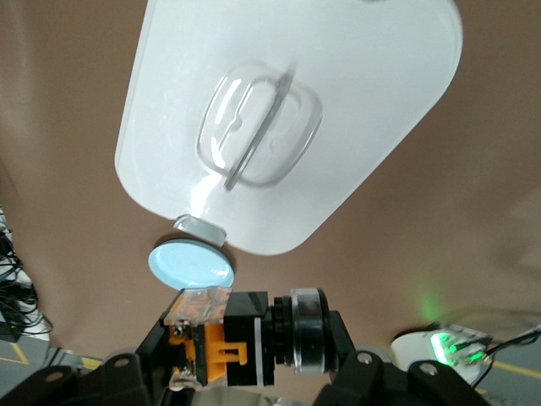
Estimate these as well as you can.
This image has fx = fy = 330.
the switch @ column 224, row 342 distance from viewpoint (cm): 12.1
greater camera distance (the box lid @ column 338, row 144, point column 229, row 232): point column 229, row 232
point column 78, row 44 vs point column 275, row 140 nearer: point column 275, row 140
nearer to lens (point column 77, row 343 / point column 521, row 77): point column 521, row 77
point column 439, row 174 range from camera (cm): 49.7
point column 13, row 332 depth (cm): 104.1
